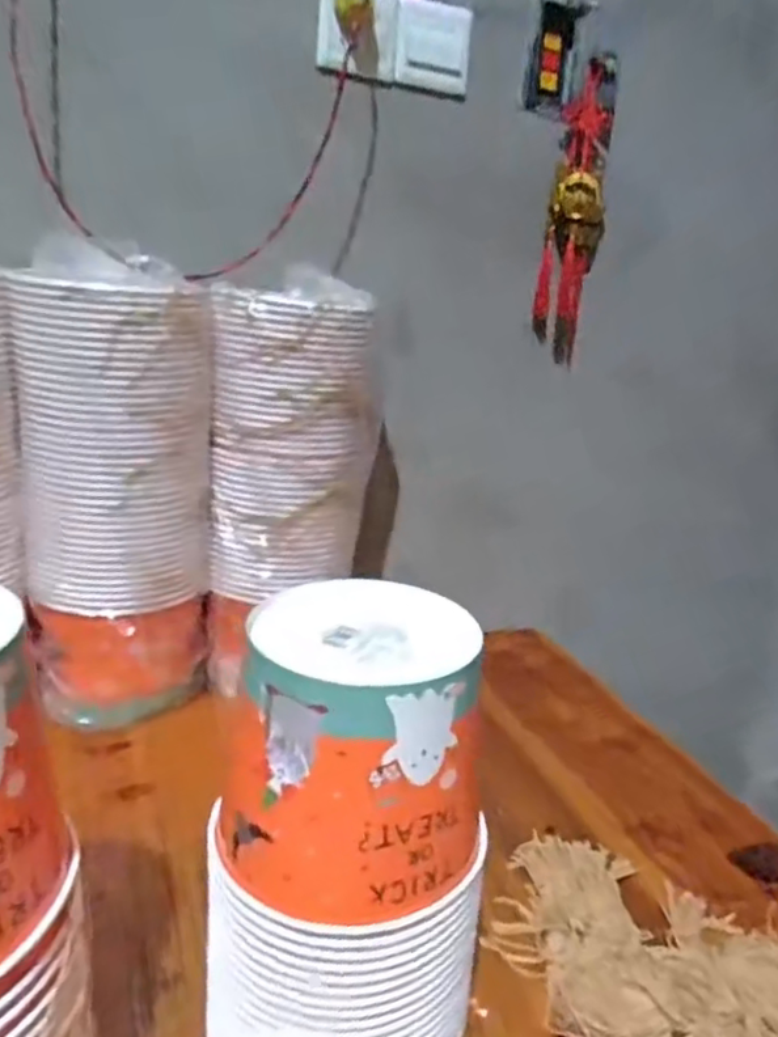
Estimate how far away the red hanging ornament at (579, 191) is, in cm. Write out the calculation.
Edges: (603, 53), (553, 360)
Real size ≈ 39.3 cm
Size in the image = √((603 − 553)² + (360 − 53)²) = 311 px
Focal length ≈ 760 px
Depth = focal length × real size ÷ size in the image = 760 × 39.3 ÷ 311 = 96.0 cm
